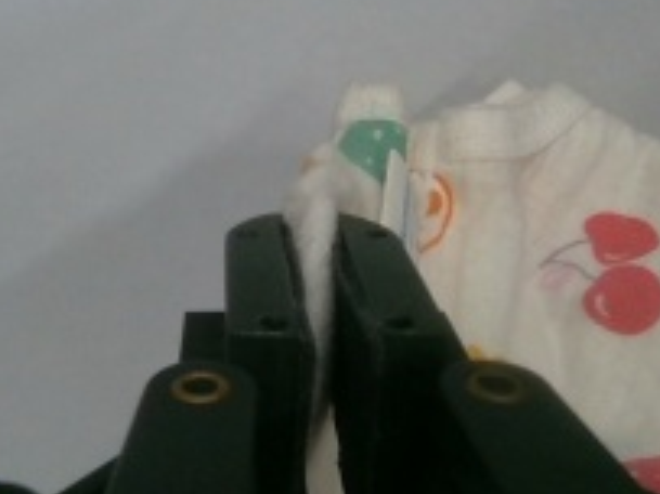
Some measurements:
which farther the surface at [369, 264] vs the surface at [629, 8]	The surface at [629, 8]
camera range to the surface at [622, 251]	143 mm
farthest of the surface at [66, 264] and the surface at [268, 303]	The surface at [66, 264]
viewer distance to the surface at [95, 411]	139 mm
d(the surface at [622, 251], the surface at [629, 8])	112 mm
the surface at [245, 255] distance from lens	90 mm
